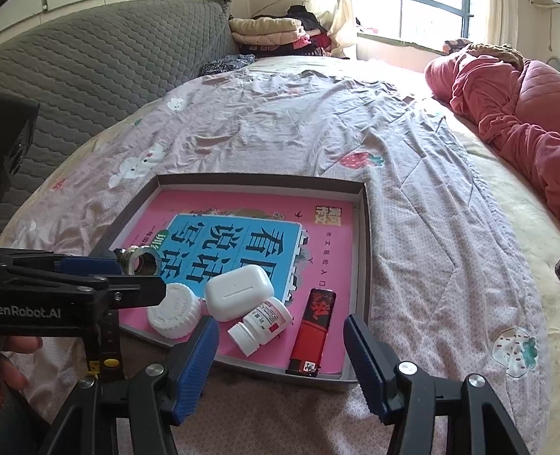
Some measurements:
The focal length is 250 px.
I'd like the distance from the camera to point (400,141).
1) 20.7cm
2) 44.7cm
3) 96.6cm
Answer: 2
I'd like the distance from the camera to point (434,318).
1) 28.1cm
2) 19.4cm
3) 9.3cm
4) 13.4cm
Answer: 2
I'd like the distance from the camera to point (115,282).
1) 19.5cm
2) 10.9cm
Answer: 2
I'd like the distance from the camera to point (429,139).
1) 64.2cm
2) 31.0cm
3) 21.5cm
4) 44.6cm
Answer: 4
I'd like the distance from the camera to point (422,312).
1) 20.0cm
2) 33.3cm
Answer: 1
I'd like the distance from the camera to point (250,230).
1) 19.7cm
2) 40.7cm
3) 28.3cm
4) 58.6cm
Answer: 3
